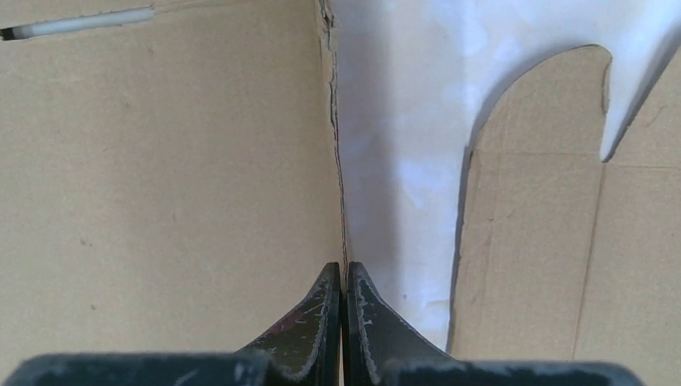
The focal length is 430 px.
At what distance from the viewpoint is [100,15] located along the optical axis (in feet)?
0.547

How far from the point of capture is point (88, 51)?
170mm

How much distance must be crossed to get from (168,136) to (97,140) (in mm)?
30

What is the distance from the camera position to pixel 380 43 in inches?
6.22

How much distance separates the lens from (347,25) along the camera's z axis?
15.8 centimetres

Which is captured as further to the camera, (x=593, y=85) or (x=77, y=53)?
(x=77, y=53)

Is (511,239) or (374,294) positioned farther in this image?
(511,239)

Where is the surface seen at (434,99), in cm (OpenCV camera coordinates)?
(3.5, -3.4, 15.9)

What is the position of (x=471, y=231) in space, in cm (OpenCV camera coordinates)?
(5.1, 1.5, 16.5)

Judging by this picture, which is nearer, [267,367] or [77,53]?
[267,367]

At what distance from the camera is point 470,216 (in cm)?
16.4

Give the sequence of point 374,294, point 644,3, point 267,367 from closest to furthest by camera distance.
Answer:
1. point 267,367
2. point 374,294
3. point 644,3

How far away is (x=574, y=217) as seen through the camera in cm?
15.9

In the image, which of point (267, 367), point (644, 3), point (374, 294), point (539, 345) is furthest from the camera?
point (539, 345)

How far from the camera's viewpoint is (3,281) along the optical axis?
19.3cm

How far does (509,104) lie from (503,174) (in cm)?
2.6

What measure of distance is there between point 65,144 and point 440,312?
0.551ft

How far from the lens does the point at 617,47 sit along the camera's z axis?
14.7cm

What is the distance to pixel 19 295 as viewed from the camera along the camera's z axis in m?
0.194

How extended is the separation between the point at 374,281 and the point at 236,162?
0.073 meters

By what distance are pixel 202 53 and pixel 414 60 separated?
7.9 cm

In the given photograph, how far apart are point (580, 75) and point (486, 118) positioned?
0.113ft

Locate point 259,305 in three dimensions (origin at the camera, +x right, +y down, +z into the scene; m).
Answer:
(-0.034, 0.048, 0.183)
